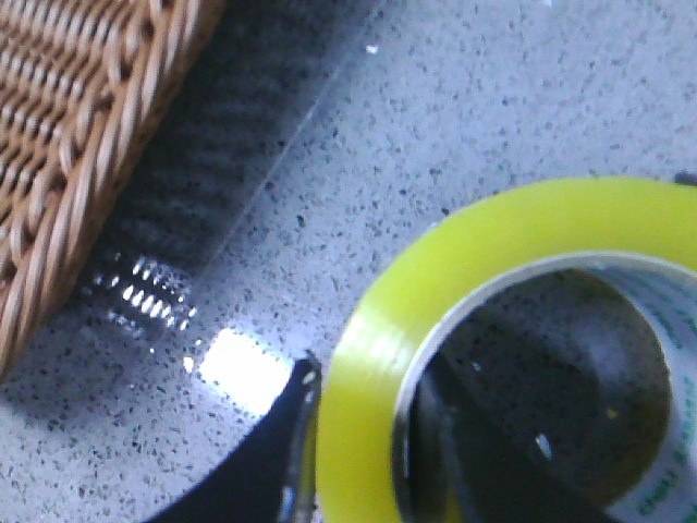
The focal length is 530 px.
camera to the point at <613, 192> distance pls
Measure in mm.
Roughly 95 millimetres

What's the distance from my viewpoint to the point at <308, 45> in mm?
Roughly 196 millimetres

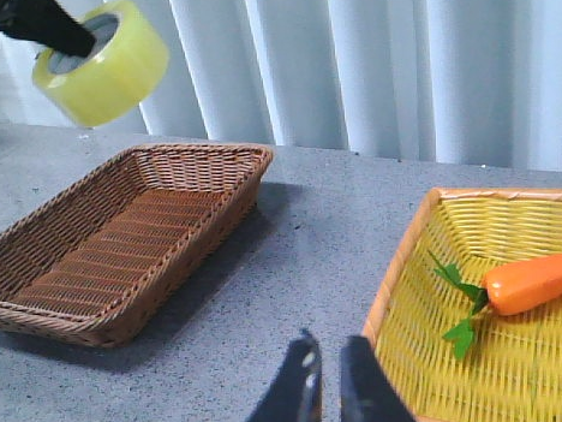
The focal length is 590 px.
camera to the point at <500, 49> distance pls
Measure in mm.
Roughly 684 millimetres

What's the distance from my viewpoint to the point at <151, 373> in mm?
Roughly 526 millimetres

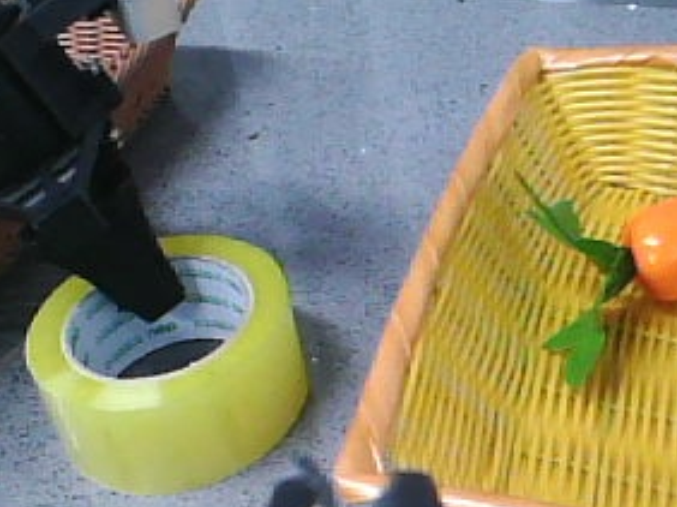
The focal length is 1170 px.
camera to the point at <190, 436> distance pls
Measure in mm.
Roughly 457 millimetres

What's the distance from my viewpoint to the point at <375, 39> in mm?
Roughly 748 millimetres

